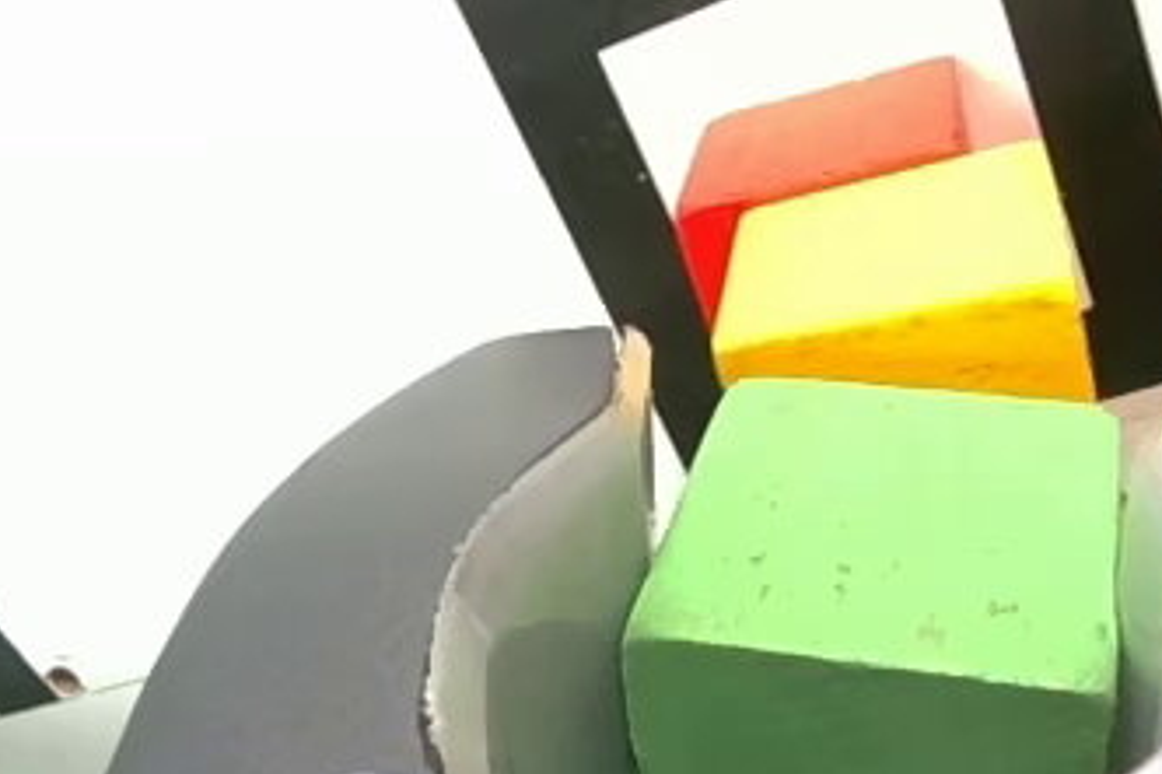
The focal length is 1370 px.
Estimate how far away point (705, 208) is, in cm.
19.1
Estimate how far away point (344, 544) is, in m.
0.09
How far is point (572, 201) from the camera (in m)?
0.23
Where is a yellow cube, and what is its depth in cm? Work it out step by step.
Pixel: (922, 278)
Opposite edges: (729, 271), (1072, 271)
Size in the image = 1072 - 729 = 343 px
True size: about 4.1 cm
Distance = focal length * true size / size in the image = 1370 * 4.1 / 343 = 16.4 cm
